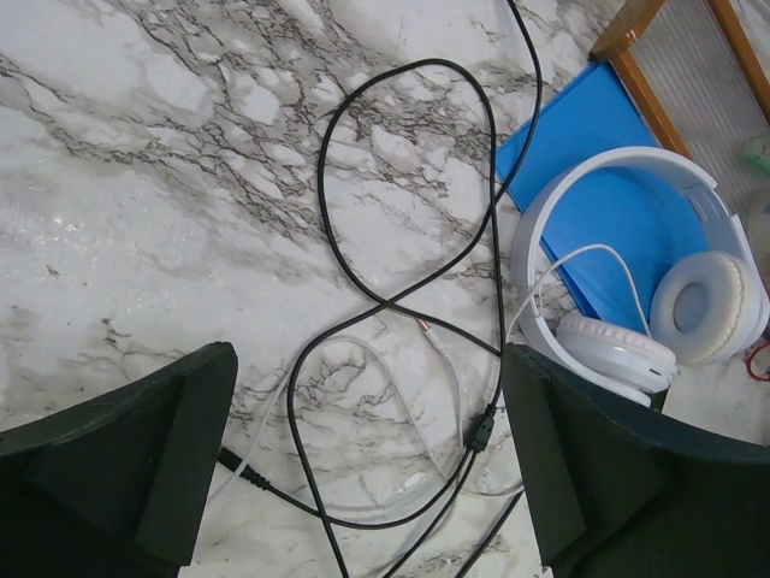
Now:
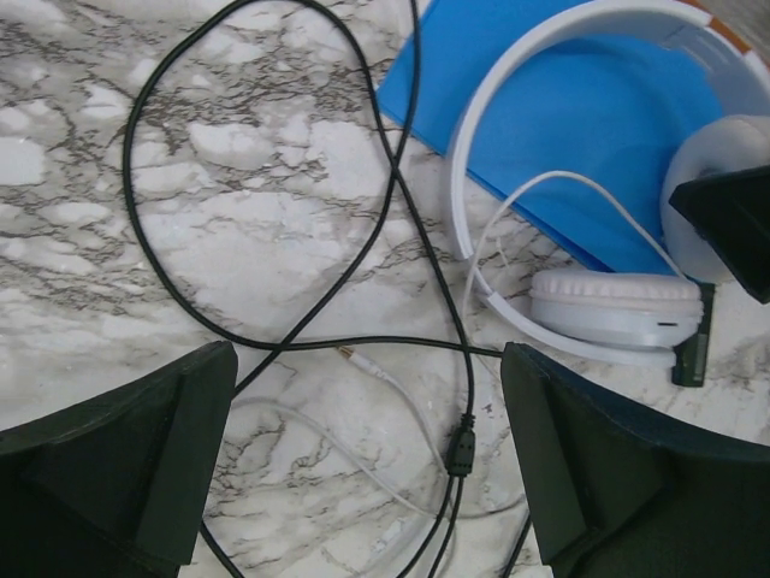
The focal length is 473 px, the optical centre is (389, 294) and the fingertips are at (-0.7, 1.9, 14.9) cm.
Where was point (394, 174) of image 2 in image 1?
[490, 212]
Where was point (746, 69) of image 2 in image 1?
[730, 226]
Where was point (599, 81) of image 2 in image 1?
[631, 201]
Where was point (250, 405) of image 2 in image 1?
[348, 340]
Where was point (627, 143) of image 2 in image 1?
[639, 250]
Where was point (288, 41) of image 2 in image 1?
[449, 97]
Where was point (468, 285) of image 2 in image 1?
[522, 307]
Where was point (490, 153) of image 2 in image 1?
[554, 223]
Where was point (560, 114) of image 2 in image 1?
[603, 214]
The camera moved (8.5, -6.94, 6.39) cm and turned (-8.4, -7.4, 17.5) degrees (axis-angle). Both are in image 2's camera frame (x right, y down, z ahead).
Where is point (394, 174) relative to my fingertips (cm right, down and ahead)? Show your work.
In image 1: (490, 212)
Lens distortion: small
Without the rotation = (490, 212) rotated by (8.4, 7.4, -17.5) degrees = (518, 96)
Disparity in x = 518 - 394 = 124 px
Pixels from centre = 518 - 389 = 129 px
Depth = (focal length * move right - pixels from centre * move ahead) / disparity = (473 * 8.5 - 129 * 6.39) / 124 = (4020.5 - 824.31) / 124 = 3196.19 / 124 = 25.8 cm
Right of the camera = (x - centre x) * depth / focal length = (394 - 389) * 25.8 / 473 = 0.3 cm
Down from the camera = (y - centre y) * depth / focal length = (174 - 294) * 25.8 / 473 = -6.5 cm
Offset = (right, down, depth) - fingertips = (0.3, -6.5, 25.8) - (-0.7, 1.9, 14.9) = (1.0, -8.4, 10.9) cm
If I closed now, would that point be between the fingertips? no
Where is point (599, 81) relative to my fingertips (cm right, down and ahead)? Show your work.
In image 1: (631, 201)
Lens distortion: small
Without the rotation = (631, 201) rotated by (8.4, 7.4, -17.5) degrees = (672, 27)
Disparity in x = 672 - 599 = 73 px
Pixels from centre = 672 - 389 = 283 px
Depth = (focal length * move right - pixels from centre * move ahead) / disparity = (473 * 8.5 - 283 * 6.39) / 73 = (4020.5 - 1808.37) / 73 = 2212.13 / 73 = 30.3 cm
Right of the camera: about 13.7 cm
Down from the camera: about -13.8 cm
Offset = (right, down, depth) - fingertips = (13.7, -13.8, 30.3) - (-0.7, 1.9, 14.9) = (14.4, -15.7, 15.4) cm
If I closed now, would that point be between the fingertips? no
